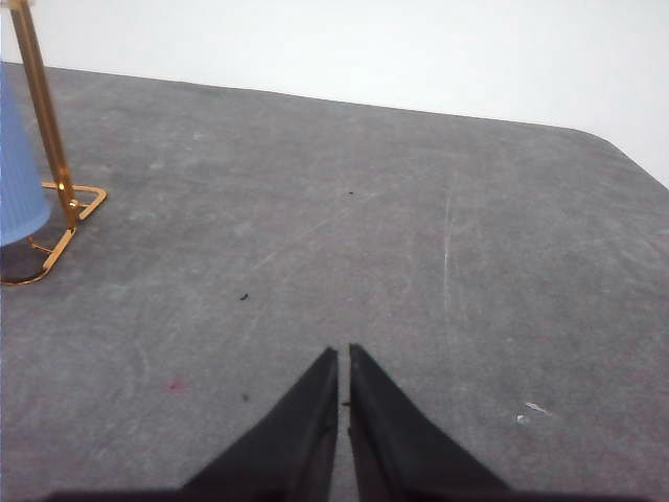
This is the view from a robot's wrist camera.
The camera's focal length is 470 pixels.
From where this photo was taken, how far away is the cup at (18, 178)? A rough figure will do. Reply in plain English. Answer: In camera coordinates, the cup at (18, 178) has a depth of 10 inches.
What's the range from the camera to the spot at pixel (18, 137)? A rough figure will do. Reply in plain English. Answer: The estimated depth of the spot at pixel (18, 137) from the camera is 10 inches.
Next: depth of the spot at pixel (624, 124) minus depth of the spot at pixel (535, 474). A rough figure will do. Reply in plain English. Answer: The depth gap between the spot at pixel (535, 474) and the farther spot at pixel (624, 124) is 19 inches.
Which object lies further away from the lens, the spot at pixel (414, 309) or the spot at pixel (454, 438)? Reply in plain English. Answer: In this photo, of the spot at pixel (414, 309) and the spot at pixel (454, 438), the more distant one is the spot at pixel (414, 309).
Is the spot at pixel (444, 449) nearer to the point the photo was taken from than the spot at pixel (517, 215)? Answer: Yep.
